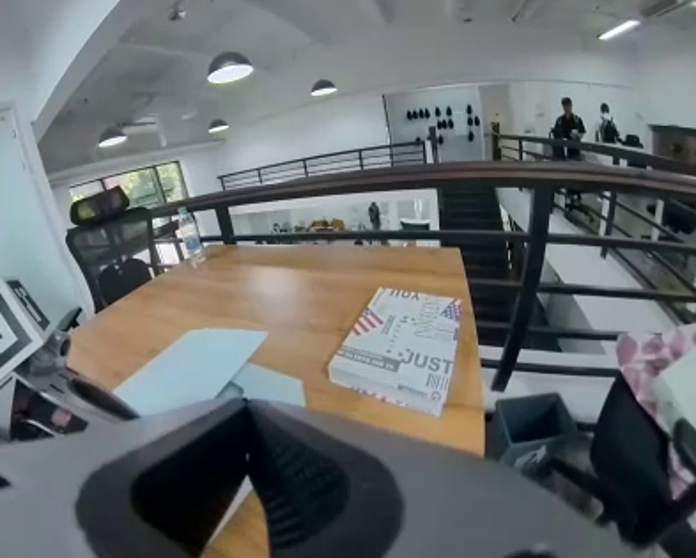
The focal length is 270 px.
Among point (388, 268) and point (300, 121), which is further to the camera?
point (300, 121)

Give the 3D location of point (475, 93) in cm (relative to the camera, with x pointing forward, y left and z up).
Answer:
(592.7, -341.0, 437.7)

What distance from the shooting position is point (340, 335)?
20.51 inches

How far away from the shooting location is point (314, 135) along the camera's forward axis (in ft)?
20.352

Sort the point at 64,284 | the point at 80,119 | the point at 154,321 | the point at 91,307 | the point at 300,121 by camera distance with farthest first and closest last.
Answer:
the point at 300,121
the point at 80,119
the point at 91,307
the point at 64,284
the point at 154,321

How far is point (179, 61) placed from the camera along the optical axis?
3.227 m

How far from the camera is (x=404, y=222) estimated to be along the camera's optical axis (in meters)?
6.783

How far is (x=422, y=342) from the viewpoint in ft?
1.449

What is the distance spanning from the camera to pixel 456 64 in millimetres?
4931

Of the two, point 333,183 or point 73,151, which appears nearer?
point 333,183

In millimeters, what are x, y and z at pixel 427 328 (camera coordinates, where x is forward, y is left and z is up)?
(472, -137, -83)

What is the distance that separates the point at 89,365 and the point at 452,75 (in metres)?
7.218

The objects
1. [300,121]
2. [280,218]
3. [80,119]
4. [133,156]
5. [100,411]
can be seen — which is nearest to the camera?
[100,411]

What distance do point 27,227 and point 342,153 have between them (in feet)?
20.810

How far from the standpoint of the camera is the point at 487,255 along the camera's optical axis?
447.7 centimetres

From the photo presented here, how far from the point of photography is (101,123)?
324.2cm

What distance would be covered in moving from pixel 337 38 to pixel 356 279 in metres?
6.402

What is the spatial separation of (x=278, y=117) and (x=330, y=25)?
8.642 feet

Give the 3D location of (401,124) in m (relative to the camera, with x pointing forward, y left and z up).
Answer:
(6.566, -1.551, 3.877)

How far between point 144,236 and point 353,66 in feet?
20.365

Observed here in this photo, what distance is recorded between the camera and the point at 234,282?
74.6cm

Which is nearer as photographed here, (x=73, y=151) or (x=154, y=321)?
(x=154, y=321)

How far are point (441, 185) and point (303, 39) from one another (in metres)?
5.677
